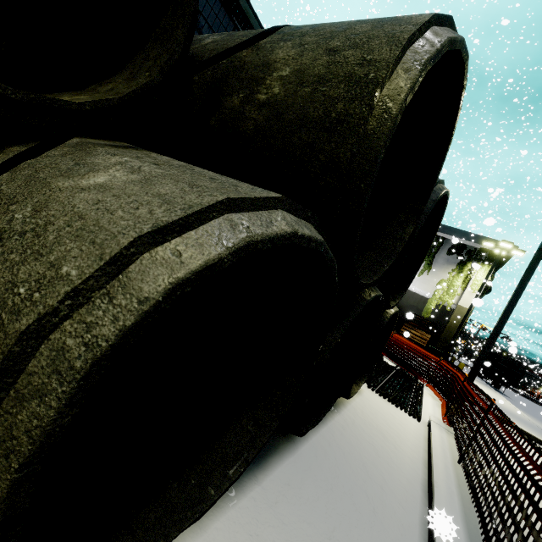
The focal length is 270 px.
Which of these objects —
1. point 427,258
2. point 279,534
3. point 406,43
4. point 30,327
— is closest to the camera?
point 30,327

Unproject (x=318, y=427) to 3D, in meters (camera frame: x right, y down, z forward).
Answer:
(0.59, 1.96, 3.40)

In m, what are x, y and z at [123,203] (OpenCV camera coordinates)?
(-0.50, -0.23, 0.91)

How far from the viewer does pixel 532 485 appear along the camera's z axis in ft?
7.00

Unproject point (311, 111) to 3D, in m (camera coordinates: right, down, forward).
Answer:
(0.24, -0.94, 1.60)

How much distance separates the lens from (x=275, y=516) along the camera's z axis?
1938mm

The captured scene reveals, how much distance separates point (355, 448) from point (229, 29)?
10.6m

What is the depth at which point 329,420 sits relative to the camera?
3.72m

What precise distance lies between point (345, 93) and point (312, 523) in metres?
2.91

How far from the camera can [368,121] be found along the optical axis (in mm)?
1463

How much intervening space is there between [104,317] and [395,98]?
5.46 ft

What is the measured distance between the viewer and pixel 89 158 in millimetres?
1325

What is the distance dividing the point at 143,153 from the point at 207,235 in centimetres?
106

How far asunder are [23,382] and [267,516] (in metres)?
1.99

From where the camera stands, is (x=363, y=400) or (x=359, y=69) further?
(x=363, y=400)

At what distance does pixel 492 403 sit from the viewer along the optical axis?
13.1ft

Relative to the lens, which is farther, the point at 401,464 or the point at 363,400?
the point at 363,400

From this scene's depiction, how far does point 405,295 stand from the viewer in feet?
91.7

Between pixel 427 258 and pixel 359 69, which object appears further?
pixel 427 258

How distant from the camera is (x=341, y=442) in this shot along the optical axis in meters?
3.33

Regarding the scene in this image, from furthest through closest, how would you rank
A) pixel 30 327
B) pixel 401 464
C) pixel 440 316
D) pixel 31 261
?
1. pixel 440 316
2. pixel 401 464
3. pixel 31 261
4. pixel 30 327

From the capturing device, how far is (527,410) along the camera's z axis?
23047 mm

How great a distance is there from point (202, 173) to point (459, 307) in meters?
25.9
